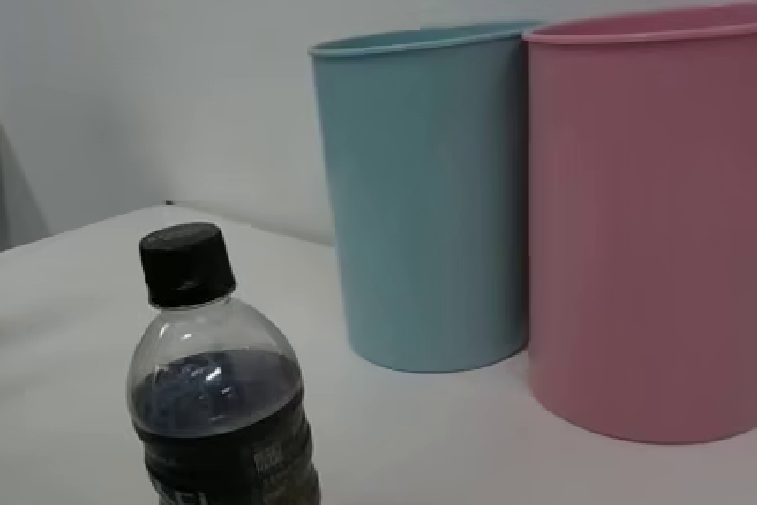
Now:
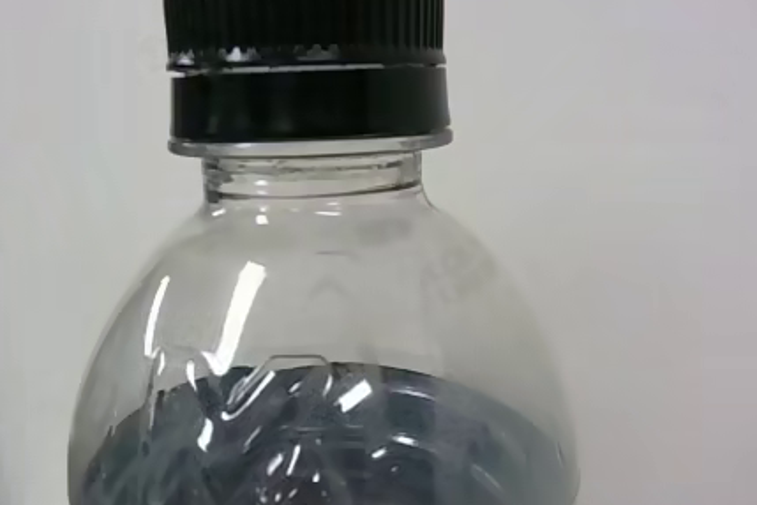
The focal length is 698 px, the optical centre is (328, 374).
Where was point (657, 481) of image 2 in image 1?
out of view
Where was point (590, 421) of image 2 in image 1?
out of view
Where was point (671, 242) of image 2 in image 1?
out of view
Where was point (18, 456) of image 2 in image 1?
[145, 86]
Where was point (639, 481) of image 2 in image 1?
out of view
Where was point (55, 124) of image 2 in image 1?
out of view
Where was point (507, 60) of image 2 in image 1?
out of view
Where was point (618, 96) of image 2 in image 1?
out of view
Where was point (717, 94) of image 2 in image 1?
out of view
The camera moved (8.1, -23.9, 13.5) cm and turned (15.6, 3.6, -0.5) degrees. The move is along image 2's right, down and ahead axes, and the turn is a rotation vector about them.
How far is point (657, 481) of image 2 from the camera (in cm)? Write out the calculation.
In image 1: out of view, so can't triangulate
Depth ≈ 30.0 cm
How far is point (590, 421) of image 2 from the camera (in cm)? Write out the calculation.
In image 1: out of view, so can't triangulate
Depth ≈ 31.5 cm
